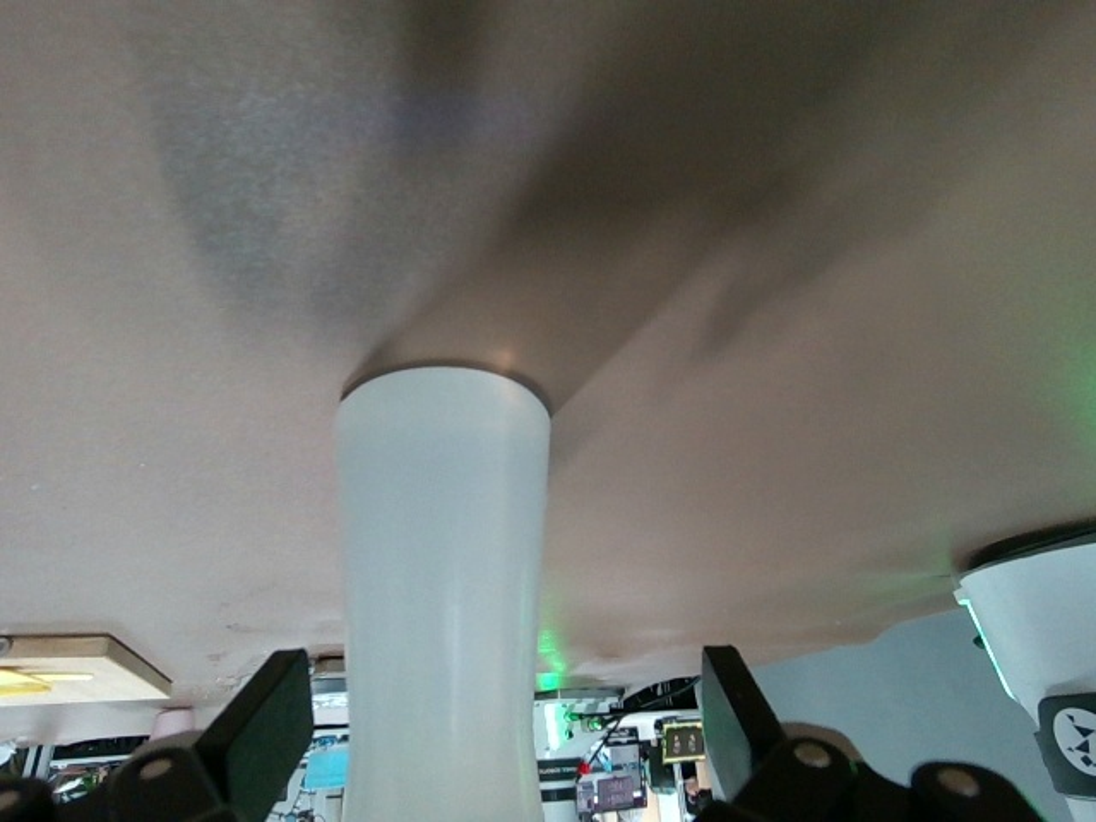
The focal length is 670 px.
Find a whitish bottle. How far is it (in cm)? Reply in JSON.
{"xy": [447, 619], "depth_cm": 18.3}
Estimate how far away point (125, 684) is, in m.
0.652
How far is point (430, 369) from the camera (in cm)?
19.9
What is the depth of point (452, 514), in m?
0.193
